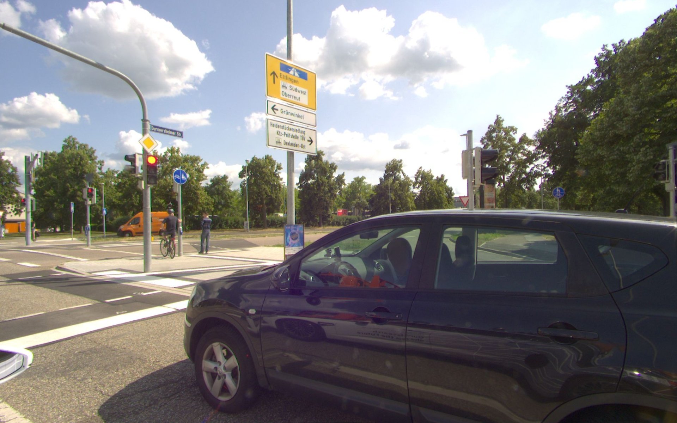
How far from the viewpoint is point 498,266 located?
3112mm

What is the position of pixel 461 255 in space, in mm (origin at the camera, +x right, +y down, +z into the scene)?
(988, 290, 2787)

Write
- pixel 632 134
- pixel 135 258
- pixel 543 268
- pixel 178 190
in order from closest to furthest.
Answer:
1. pixel 543 268
2. pixel 135 258
3. pixel 632 134
4. pixel 178 190

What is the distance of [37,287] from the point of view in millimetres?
7660

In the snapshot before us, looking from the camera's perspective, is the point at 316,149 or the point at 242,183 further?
the point at 242,183

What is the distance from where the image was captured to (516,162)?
32.9 metres

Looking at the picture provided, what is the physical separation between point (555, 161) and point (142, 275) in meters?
33.1

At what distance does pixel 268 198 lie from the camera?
4709 centimetres

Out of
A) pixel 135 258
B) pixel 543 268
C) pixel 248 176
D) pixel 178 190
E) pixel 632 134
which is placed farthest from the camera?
pixel 248 176

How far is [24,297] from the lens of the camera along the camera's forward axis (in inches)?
264

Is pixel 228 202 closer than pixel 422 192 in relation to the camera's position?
Yes

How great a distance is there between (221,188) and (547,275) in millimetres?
47885

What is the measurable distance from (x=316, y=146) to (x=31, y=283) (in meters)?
8.04

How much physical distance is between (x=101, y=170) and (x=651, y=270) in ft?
207

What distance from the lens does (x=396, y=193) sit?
66.4 m

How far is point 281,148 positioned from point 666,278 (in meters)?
9.03

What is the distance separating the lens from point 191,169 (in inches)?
1577

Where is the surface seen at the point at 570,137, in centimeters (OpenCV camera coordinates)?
(1946, -647, 2904)

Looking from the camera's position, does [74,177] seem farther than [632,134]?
Yes

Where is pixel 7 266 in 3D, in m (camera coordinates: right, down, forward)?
(-10.47, 1.47, 10.94)

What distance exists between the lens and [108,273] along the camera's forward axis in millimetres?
9572

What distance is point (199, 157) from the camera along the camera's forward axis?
42.0 metres

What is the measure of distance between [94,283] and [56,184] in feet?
205
